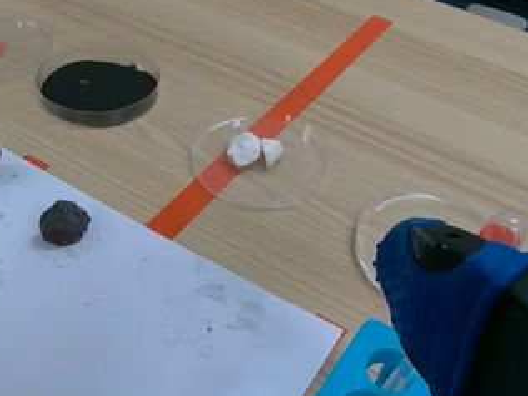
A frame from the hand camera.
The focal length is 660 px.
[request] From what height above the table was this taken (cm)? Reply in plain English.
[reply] It's 29.3 cm up.
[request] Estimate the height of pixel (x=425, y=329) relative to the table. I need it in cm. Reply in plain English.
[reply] It's 20.3 cm up.
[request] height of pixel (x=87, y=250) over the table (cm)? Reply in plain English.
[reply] Its height is 0.0 cm.
